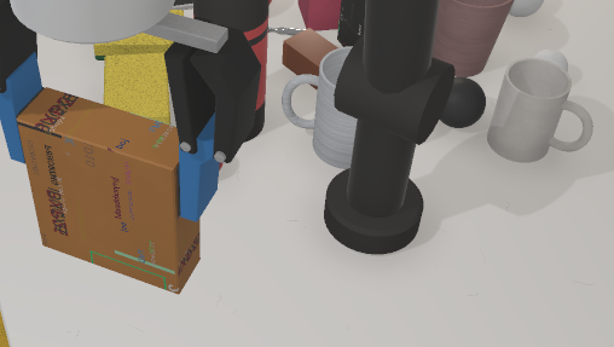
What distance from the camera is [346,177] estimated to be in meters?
0.876

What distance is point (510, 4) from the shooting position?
3.226 ft

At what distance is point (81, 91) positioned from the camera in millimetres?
995

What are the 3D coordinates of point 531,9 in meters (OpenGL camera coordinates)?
(0.281, 0.207, -1.116)

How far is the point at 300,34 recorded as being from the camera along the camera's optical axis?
3.406ft

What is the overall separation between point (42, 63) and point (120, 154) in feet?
2.345

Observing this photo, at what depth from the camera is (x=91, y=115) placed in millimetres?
380

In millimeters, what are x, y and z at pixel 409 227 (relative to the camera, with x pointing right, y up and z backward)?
(97, -52, -839)

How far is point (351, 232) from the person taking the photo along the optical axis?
83.6 centimetres

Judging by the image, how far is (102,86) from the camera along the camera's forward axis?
100.4cm

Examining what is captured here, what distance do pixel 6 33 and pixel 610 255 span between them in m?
0.687

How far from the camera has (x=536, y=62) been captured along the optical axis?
94.0cm

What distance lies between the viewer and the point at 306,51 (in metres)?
1.016

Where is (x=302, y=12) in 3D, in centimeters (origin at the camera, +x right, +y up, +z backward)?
(-0.6, 20.7, -111.4)
